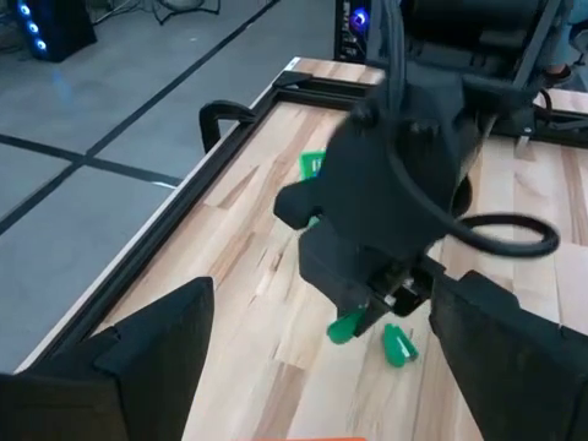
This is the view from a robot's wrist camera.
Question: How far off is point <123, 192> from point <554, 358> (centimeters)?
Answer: 204.0 centimeters

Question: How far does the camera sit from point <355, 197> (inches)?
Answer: 7.1 inches

